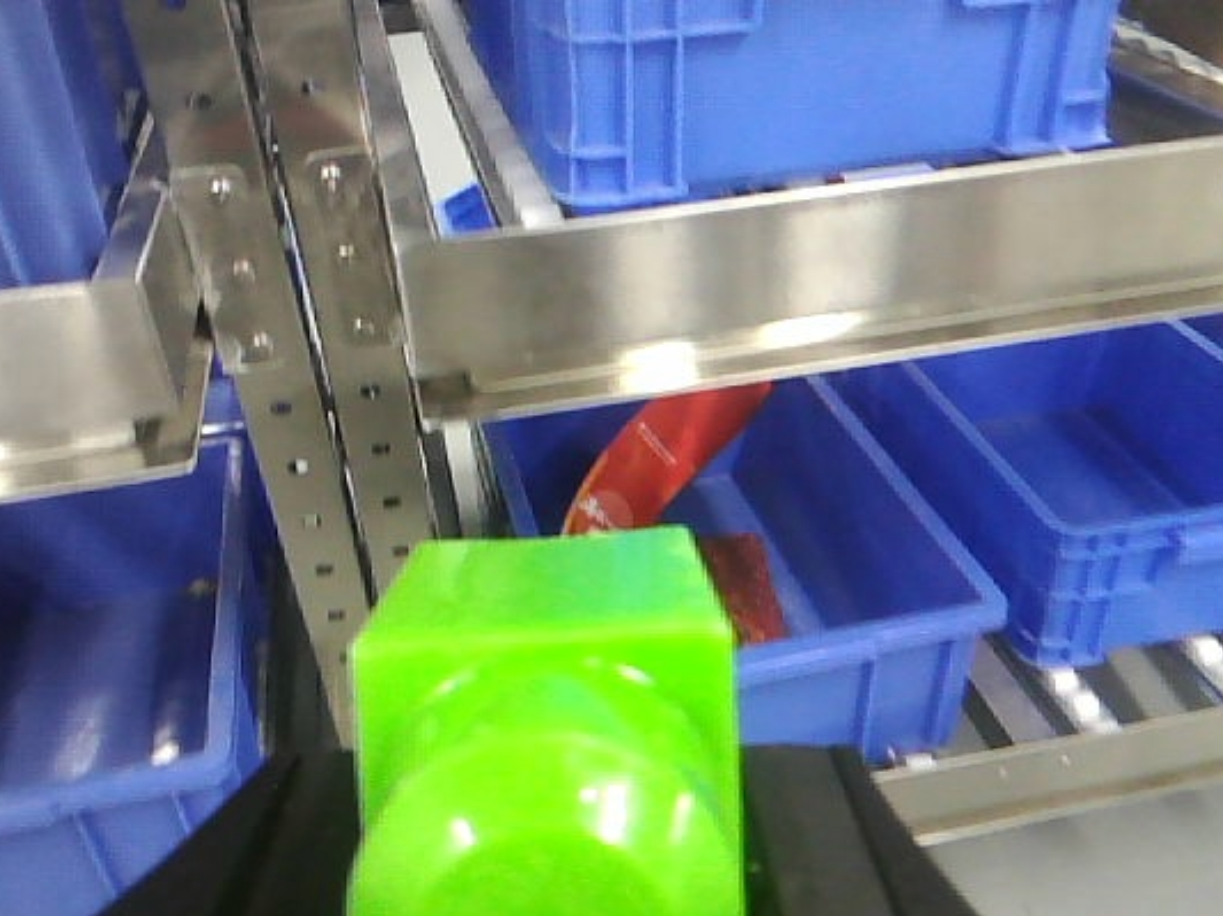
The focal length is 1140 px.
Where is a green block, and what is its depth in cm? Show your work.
Location: (538, 692)
Edges: (359, 814), (742, 814)
Apparent size = 742 - 359 = 383 px
True size ≈ 3.1 cm
Depth = focal length * true size / apparent size = 1140 * 3.1 / 383 = 9.2 cm
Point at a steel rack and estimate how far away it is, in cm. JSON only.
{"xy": [756, 285], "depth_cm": 61.6}
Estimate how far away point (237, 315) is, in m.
0.660
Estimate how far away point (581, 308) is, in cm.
61.1
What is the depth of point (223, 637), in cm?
98.8
